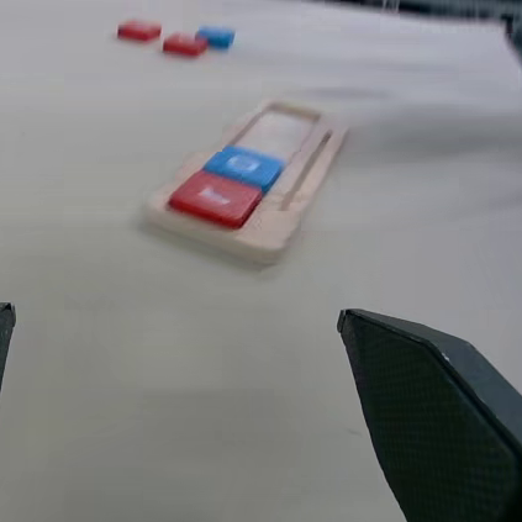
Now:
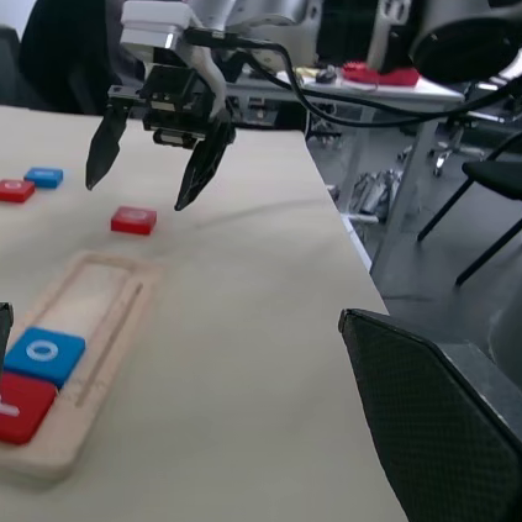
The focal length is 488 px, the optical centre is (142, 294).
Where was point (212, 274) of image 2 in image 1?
[406, 130]
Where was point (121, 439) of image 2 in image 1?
[325, 244]
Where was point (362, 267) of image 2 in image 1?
out of view
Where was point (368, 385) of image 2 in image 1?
on the gripper
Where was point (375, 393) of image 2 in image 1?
on the gripper
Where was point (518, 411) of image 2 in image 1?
on the gripper
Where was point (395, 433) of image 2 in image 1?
on the gripper
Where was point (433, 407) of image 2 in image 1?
on the gripper
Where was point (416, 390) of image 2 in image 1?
on the gripper
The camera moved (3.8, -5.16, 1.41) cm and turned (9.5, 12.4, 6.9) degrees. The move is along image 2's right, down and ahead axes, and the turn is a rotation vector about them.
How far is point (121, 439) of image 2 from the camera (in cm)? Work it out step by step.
Same point in image 1: (325, 244)
Lens distortion: small
With the camera's turn undone = (325, 244) rotated by (-9.5, -12.4, -6.9) degrees = (209, 312)
Parallax in y = 312 - 439 = -127 px
Pixels from centre = 312 - 294 = 18 px
Depth = (focal length * move down - pixels from centre * move ahead) / parallax = (488 * (-5.16) - 18 * 1.41) / (-127) = (-2518.08 - 25.38) / (-127) = -2543.46 / (-127) = 20.0 cm
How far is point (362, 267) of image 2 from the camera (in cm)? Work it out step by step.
Same point in image 1: out of view, so can't triangulate
Estimated depth ≈ 35.1 cm
